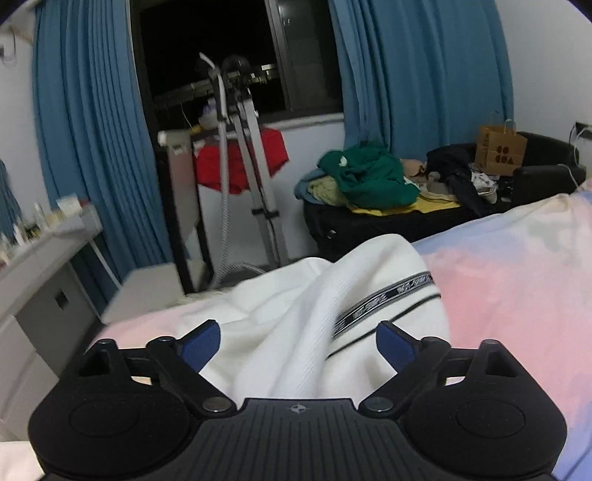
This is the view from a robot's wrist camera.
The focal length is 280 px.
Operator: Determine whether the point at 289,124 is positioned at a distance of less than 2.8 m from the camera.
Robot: yes
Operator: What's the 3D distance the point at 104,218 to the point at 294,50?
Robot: 1.48 m
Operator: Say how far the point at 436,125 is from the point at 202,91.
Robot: 1.54 m
